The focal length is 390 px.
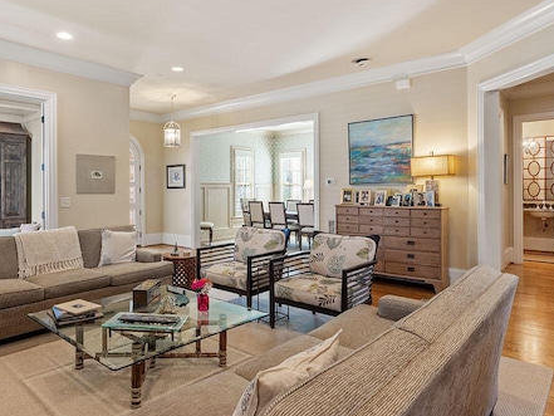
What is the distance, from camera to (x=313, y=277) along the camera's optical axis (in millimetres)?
3680

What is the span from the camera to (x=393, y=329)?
54.3 inches

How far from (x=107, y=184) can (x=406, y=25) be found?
158 inches

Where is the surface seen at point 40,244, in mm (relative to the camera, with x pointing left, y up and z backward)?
(2328, -360, -3619)

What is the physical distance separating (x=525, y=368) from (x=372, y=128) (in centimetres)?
346

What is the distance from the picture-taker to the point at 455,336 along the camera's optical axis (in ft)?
4.37

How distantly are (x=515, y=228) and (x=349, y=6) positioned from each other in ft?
16.7

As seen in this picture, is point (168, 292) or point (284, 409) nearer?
point (284, 409)

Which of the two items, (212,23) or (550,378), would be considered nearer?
(550,378)

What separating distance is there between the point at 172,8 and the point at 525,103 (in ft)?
19.4

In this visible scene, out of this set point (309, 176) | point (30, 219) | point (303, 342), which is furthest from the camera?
point (309, 176)

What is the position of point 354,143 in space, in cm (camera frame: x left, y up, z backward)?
(-108, 92, -577)

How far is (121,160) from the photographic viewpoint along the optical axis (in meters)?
5.28

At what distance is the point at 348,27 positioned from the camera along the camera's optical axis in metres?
3.98

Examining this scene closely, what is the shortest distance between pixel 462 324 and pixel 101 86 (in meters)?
5.10

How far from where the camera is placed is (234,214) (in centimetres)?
947

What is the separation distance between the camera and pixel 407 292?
16.5 ft

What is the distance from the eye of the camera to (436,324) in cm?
143

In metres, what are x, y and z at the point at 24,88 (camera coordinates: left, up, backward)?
(2.94, 1.39, -4.22)

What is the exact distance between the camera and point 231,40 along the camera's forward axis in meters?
4.22

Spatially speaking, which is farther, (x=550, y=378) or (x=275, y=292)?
(x=275, y=292)

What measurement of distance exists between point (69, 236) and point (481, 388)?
369 cm

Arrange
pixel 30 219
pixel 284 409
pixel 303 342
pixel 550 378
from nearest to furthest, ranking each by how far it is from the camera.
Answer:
pixel 284 409 < pixel 303 342 < pixel 550 378 < pixel 30 219
